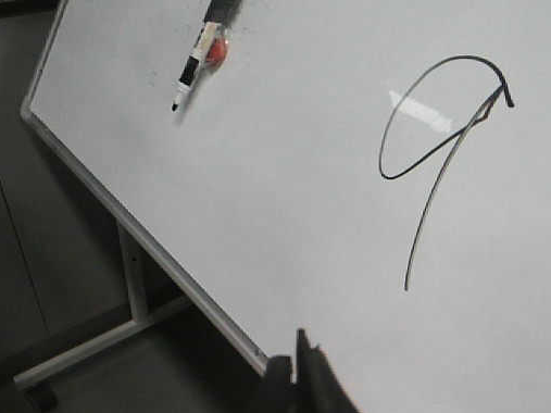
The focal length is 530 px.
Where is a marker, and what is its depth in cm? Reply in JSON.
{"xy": [214, 24], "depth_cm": 52.8}
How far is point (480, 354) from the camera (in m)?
0.369
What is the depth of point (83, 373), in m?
1.277
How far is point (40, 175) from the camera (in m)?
0.940
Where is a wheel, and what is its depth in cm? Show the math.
Pixel: (40, 396)
Opposite edges: (34, 386), (50, 410)
Size in the image = √((50 - 34)² + (410 - 386)²) = 29 px
Physical size ≈ 6.4 cm
Distance = focal length · physical size / size in the image = 530 · 6.4 / 29 = 117.0 cm
